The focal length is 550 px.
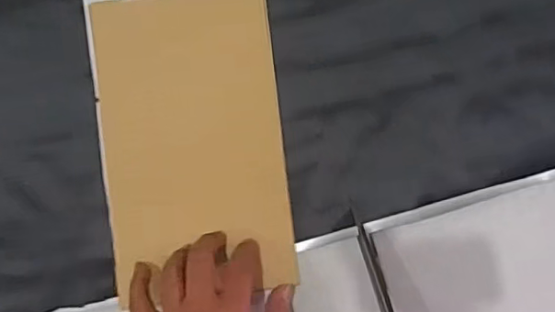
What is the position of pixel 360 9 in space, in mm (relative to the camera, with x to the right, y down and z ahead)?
(78, -137, 502)

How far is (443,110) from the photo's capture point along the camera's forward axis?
481mm

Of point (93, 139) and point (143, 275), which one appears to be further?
point (93, 139)

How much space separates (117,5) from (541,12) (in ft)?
1.257

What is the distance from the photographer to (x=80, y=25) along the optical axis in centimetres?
49.4

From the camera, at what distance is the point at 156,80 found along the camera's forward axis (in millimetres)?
491

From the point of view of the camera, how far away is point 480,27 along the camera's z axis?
0.482 m

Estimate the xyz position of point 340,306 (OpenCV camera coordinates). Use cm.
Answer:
(5.5, 12.9, 48.2)

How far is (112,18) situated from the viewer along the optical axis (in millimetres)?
486

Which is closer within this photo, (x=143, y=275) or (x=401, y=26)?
(x=143, y=275)

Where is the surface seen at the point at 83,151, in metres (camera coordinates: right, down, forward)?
(-0.171, -0.005, 0.497)

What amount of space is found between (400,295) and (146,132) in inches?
10.33

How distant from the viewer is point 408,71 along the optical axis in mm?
498

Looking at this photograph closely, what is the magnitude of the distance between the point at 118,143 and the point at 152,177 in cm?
4.2

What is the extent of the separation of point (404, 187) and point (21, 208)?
330mm

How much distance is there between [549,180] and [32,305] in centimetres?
45.5

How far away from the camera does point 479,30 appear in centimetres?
48.2

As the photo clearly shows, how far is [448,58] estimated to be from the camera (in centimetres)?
48.6

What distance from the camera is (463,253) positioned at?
1.573 ft

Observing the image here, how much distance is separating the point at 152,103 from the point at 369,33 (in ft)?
0.683
